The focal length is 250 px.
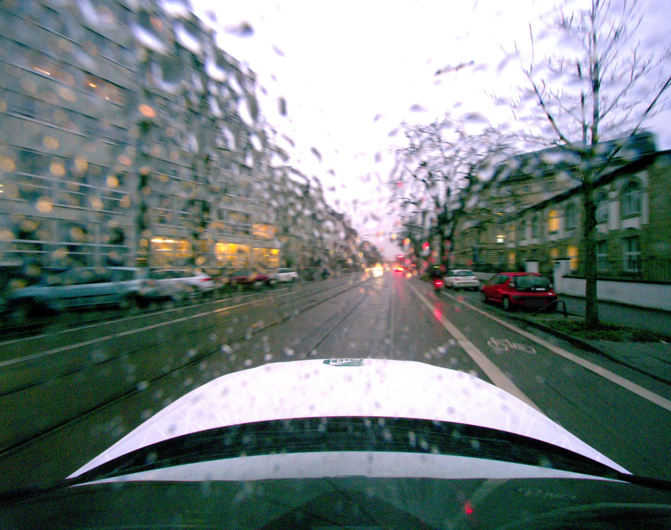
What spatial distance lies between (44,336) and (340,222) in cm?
7573

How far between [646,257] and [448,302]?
562 inches

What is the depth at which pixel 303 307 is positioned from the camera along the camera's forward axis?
9159 mm

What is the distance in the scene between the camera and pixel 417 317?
7.70m

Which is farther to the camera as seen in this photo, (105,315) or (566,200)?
(566,200)

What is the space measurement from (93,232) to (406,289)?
24.0 meters

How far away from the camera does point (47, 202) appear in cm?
1463

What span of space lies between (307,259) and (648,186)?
1713 inches

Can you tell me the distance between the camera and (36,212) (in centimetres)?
1425

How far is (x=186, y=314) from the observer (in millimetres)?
7899

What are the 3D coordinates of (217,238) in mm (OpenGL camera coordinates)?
(-13576, 2688, -27715)

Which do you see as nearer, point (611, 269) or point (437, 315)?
point (437, 315)

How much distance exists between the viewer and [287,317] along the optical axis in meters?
7.40

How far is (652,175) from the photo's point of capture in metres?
14.8

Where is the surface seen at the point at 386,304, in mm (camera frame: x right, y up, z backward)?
(1903, -1653, -10282)

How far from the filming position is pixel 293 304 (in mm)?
9926

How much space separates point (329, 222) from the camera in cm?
6864

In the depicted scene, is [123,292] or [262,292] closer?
[123,292]

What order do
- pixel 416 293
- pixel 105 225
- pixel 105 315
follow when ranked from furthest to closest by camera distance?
pixel 105 225 → pixel 416 293 → pixel 105 315

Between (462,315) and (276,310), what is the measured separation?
6.19m

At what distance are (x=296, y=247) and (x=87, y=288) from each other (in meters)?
36.9

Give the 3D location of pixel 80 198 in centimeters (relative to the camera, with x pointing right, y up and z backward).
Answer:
(-1945, 481, -1880)

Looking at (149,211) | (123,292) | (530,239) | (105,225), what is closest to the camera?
(123,292)
